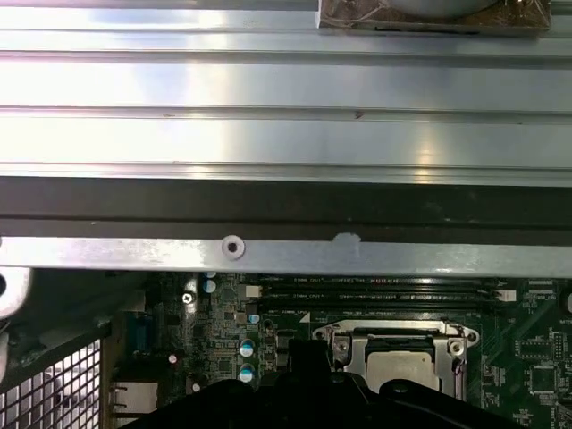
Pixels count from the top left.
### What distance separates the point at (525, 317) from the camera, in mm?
219 mm.

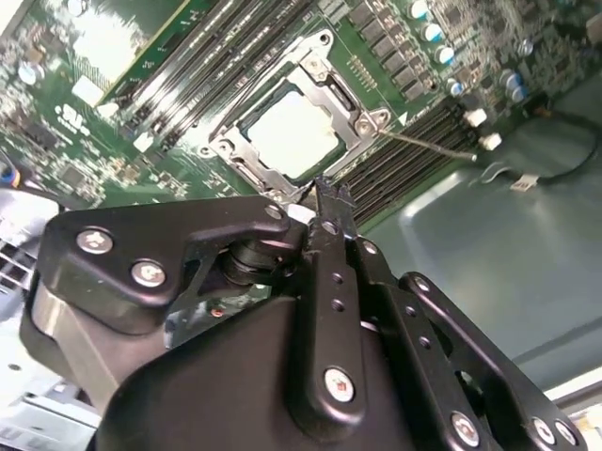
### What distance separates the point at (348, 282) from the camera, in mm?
94 mm.

